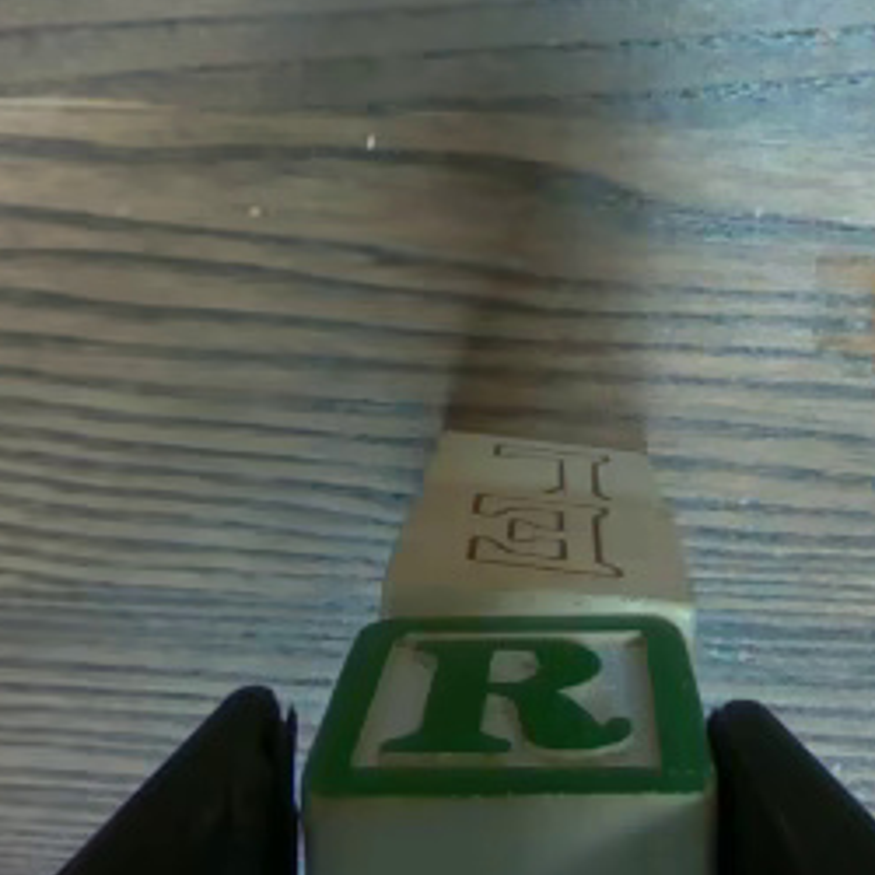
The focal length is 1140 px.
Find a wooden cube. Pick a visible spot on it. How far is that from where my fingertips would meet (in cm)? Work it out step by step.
Where the fingertips would meet: at (523, 755), depth: about 9.5 cm
Wooden cube: at (509, 782), depth: about 8.1 cm
Forward = object depth - fingertip depth = 8.1 - 9.5 = -1.4 cm
Right of the fingertips: about -0.1 cm
Down from the fingertips: about -0.3 cm
Total distance = sqrt(forward^2 + right^2 + down^2) = sqrt((-1.4)^2 + (-0.1)^2 + (-0.3)^2) = 1.4 cm
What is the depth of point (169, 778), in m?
0.075
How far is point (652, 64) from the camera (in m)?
0.156
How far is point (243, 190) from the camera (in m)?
0.160
